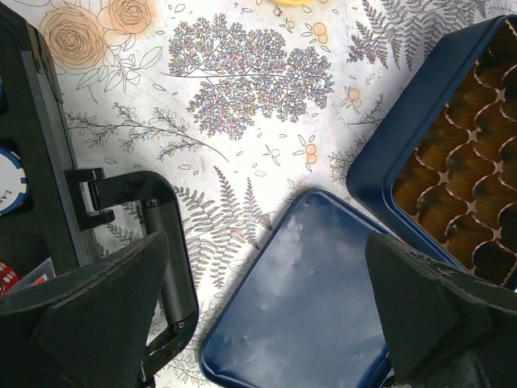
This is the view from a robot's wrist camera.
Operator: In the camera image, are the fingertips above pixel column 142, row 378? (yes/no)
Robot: yes
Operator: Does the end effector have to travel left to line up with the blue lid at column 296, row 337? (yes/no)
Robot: no
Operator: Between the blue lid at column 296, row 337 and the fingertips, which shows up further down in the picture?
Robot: the blue lid at column 296, row 337
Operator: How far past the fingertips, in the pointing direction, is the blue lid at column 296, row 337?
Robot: about 2.5 cm
